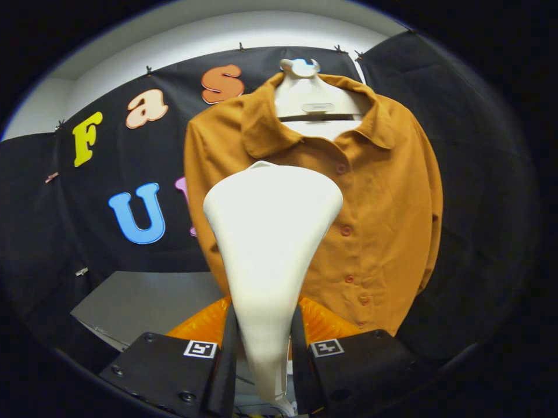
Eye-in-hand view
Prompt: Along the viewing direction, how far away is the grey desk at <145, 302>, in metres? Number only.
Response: 0.315

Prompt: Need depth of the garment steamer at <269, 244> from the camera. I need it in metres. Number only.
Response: 0.113

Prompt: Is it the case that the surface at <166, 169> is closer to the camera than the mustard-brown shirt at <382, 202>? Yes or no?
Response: No.

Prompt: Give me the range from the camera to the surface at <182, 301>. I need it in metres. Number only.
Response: 0.329

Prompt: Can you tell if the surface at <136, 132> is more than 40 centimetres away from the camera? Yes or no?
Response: Yes.

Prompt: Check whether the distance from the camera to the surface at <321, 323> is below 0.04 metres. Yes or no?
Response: No.

